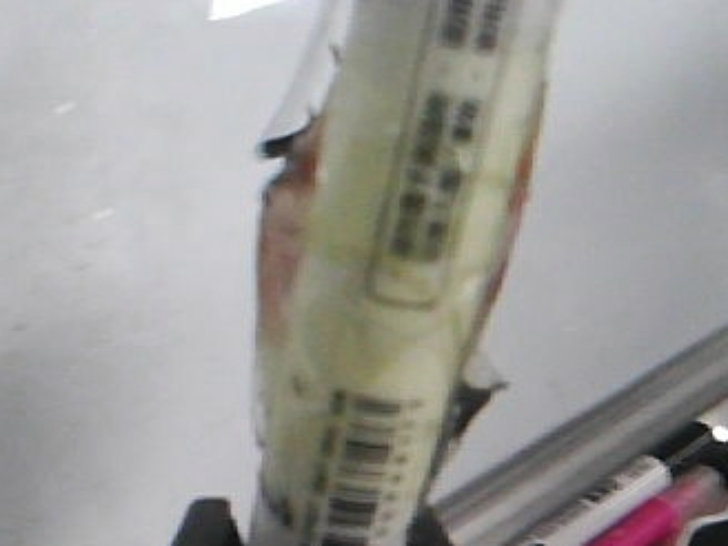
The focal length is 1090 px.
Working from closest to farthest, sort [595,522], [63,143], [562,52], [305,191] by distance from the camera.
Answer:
[305,191], [63,143], [562,52], [595,522]

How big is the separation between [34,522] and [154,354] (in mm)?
35

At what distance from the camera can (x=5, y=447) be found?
7.08 inches

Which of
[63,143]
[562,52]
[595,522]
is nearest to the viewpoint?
[63,143]

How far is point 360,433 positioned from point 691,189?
0.22 meters

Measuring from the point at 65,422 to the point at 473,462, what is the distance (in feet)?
0.32

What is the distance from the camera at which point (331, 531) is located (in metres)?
0.08

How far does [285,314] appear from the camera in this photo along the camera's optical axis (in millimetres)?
77

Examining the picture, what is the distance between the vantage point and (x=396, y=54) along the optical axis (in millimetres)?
65

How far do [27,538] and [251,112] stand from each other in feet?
0.28

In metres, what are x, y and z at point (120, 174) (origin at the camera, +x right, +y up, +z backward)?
(-0.041, 0.017, -0.184)

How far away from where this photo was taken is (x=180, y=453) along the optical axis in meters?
0.20

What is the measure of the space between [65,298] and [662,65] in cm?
15.4

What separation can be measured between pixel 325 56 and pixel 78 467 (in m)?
0.09

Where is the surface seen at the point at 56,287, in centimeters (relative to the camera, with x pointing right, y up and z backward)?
(-5.1, -0.2, -18.0)

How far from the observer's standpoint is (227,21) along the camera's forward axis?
0.19 metres

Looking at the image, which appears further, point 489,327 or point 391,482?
point 489,327

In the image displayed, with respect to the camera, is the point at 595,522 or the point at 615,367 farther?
the point at 595,522

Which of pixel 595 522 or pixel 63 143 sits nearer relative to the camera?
pixel 63 143

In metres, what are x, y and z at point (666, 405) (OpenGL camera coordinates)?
(0.075, -0.033, -0.276)

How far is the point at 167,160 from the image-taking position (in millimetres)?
189

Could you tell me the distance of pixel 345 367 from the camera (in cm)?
7.4

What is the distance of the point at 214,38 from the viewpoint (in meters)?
0.19
